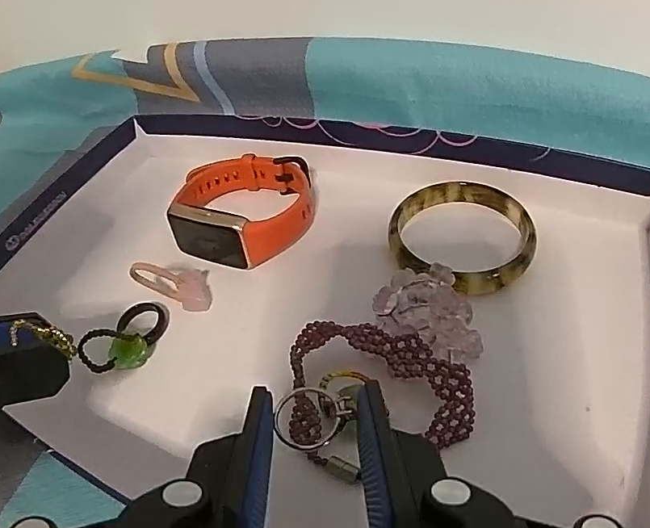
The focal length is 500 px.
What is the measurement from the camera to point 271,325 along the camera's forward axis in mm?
186

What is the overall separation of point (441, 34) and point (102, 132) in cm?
25.2

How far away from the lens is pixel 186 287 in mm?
198

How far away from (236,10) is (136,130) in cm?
11.1

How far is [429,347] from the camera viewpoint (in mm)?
152

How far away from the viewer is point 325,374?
0.542 feet

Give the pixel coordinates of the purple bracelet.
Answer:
[390, 359]

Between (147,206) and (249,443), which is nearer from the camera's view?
(249,443)

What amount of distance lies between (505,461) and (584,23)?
0.224 metres

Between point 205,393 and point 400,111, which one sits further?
point 400,111

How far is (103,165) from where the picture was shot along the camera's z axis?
0.271 m

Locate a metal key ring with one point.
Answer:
(309,421)

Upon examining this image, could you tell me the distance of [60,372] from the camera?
132mm

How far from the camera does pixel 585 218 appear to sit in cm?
19.9

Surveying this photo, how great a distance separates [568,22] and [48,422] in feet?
1.032

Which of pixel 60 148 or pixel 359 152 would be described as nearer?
pixel 359 152

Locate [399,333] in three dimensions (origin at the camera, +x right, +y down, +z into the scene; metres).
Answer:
(0.024, 0.023, 0.159)

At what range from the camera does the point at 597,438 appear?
0.133 meters

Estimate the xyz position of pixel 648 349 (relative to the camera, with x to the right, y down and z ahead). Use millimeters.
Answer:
(119, 30, 151)
